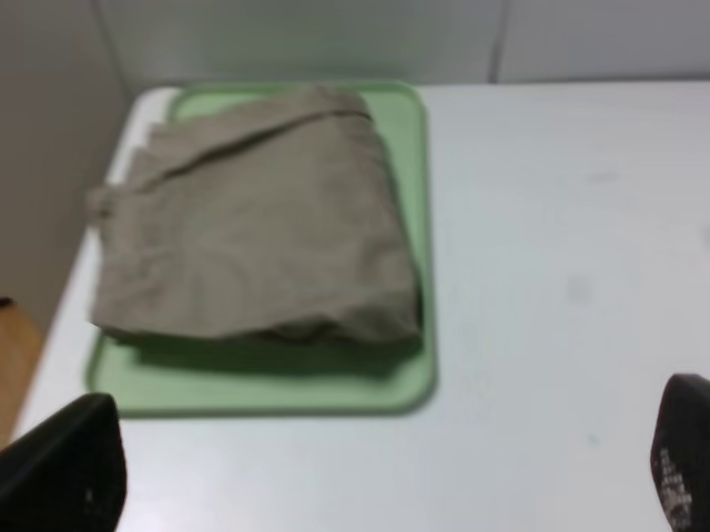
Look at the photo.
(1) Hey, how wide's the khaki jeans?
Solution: 0.258 m.
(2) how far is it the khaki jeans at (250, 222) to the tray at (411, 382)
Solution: 0.187 m.
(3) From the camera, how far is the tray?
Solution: 0.502 m.
